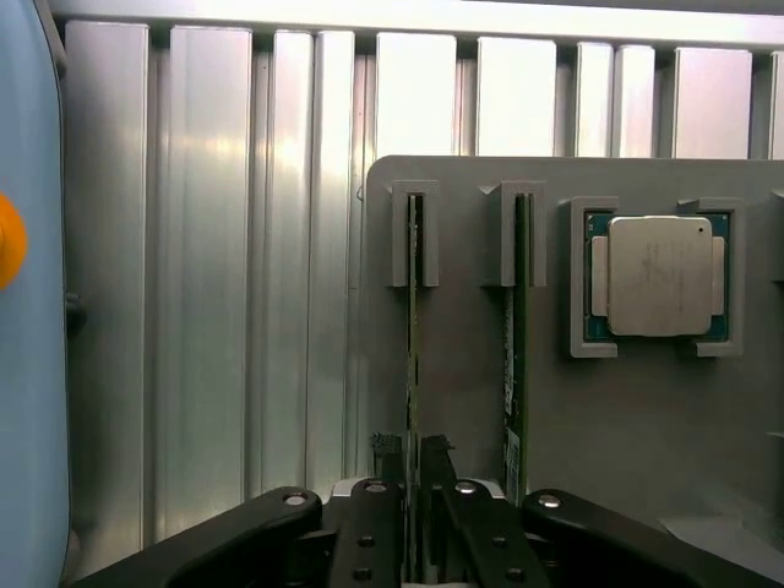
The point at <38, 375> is 3.5 centimeters above the table.
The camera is 19.0 centimeters above the table.
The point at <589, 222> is 1.8 centimeters above the table.
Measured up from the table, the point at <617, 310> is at 2.2 centimeters.
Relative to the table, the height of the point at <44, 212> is 3.5 centimeters.
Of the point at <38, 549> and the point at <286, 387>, the point at <38, 549> is higher.
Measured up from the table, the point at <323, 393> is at 0.0 centimeters.
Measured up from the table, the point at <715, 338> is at 1.9 centimeters.
